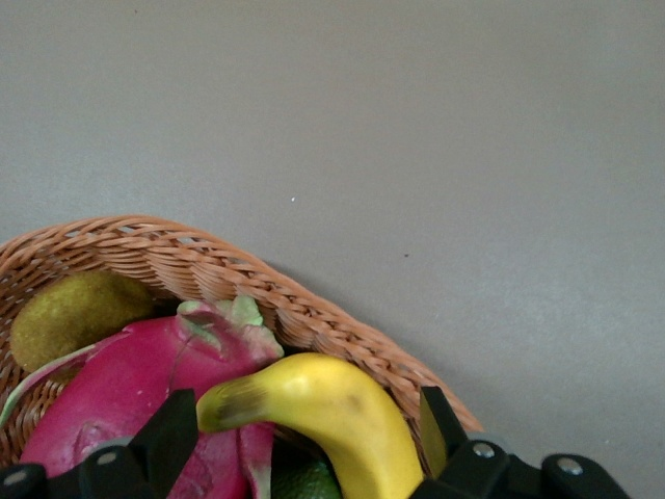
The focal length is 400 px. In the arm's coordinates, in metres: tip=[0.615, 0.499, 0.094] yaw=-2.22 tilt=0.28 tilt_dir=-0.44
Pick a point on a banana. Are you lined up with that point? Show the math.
Banana: pixel (321, 416)
Spot straight below the gripper: (310, 393)
Gap right in the image ≈ 0.004 m
Gap up in the image ≈ -0.011 m
Image right, in the arm's axes = (cos(yaw), sin(yaw)) = (cos(-2.22), sin(-2.22)) = (-0.605, -0.797)
Image up, in the arm's axes = (-sin(yaw), cos(yaw)) = (0.797, -0.605)
Move = gap right × image right + gap up × image up = 0.004 × (-0.605, -0.797) + (-0.011) × (0.797, -0.605) = (-0.011, 0.003) m
Goal = tip + move = (0.615, 0.499) + (-0.011, 0.003) = (0.604, 0.502) m
Length of the move = √((-0.011)² + 0.003²) = 0.011 m
Lined up (within 0.02 m)? 0.011 < 0.02, so yes
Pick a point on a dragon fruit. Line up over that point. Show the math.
Dragon fruit: pixel (114, 386)
Spot straight below the gripper: (310, 393)
Gap right in the image ≈ -0.079 m
Gap up in the image ≈ 0.005 m
Image right, in the arm's axes = (cos(yaw), sin(yaw)) = (cos(-2.22), sin(-2.22)) = (-0.605, -0.797)
Image up, in the arm's axes = (-sin(yaw), cos(yaw)) = (0.797, -0.605)
Move = gap right × image right + gap up × image up = -0.079 × (-0.605, -0.797) + 0.005 × (0.797, -0.605) = (0.052, 0.060) m
Goal = tip + move = (0.615, 0.499) + (0.052, 0.060) = (0.667, 0.559) m
Length of the move = √(0.052² + 0.060²) = 0.079 m
Lined up to begin with (within 0.02 m)? 0.079 ≥ 0.02, so no
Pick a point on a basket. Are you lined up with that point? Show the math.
Basket: pixel (207, 261)
Spot straight below the gripper: (310, 393)
Gap right in the image ≈ -0.056 m
Gap up in the image ≈ 0.060 m
Image right, in the arm's axes = (cos(yaw), sin(yaw)) = (cos(-2.22), sin(-2.22)) = (-0.605, -0.797)
Image up, in the arm's axes = (-sin(yaw), cos(yaw)) = (0.797, -0.605)
Move = gap right × image right + gap up × image up = -0.056 × (-0.605, -0.797) + 0.060 × (0.797, -0.605) = (0.082, 0.008) m
Goal = tip + move = (0.615, 0.499) + (0.082, 0.008) = (0.697, 0.507) m
Length of the move = √(0.082² + 0.008²) = 0.082 m
Lined up (within 0.02 m)? 0.082 ≥ 0.02, so no
